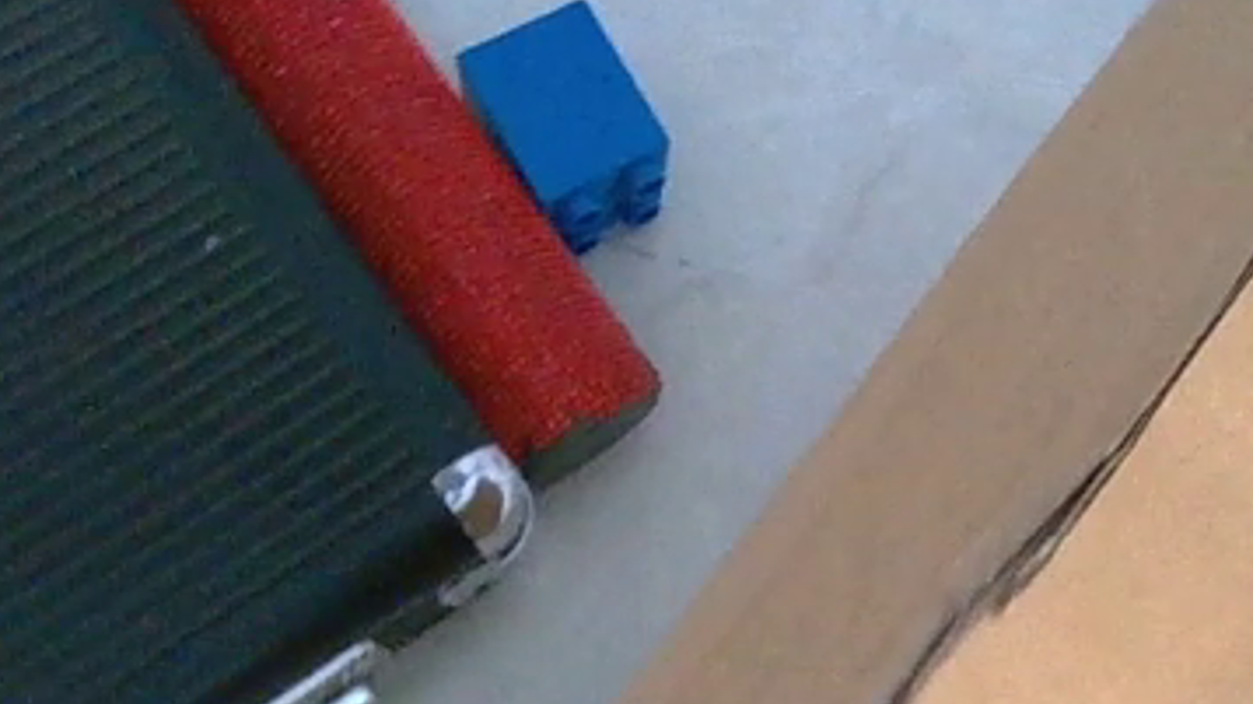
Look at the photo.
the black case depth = 23 cm
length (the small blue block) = 5 cm
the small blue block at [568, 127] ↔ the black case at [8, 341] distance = 12 cm
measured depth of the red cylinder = 28 cm
